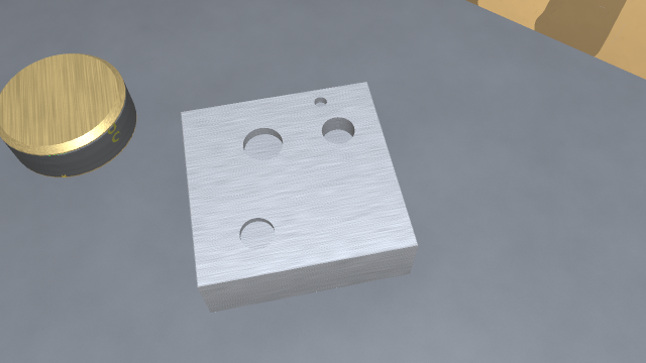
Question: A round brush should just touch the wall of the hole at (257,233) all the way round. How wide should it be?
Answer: 1.9 centimetres

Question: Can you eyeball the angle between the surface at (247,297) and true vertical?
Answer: 0 degrees

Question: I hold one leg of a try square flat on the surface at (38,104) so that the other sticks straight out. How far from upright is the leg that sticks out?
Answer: 0 degrees

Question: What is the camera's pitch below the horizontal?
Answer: 59 degrees

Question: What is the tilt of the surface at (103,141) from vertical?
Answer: 0 degrees

